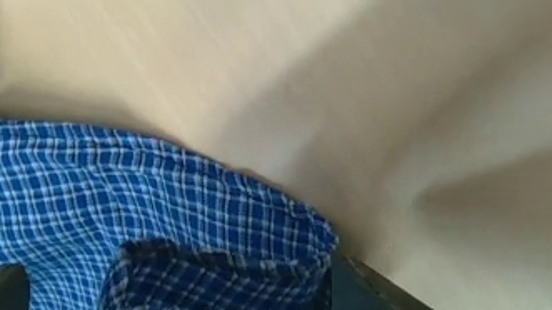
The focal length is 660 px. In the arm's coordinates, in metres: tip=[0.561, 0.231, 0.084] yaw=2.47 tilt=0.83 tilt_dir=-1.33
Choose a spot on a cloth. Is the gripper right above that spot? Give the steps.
Cloth: at (177, 272)
Spot straight below the gripper: (204, 263)
Offset right in the picture: about -0.005 m
Offset up in the picture: about -0.002 m
Picture right, in the arm's axes = (cos(yaw), sin(yaw)) = (cos(2.47), sin(2.47)) = (-0.783, 0.622)
Picture up, in the arm's axes = (-sin(yaw), cos(yaw)) = (-0.622, -0.783)
Move = offset right * picture right + offset up * picture up = -0.005 * (-0.783, 0.622) + (-0.002) * (-0.622, -0.783) = (0.005, -0.002) m
New position = tip + move = (0.561, 0.231) + (0.005, -0.002) = (0.566, 0.229) m
Distance to move = sqrt(0.005^2 + (-0.002)^2) = 0.005 m
Lined up (within 0.02 m)? 0.005 < 0.02, so yes
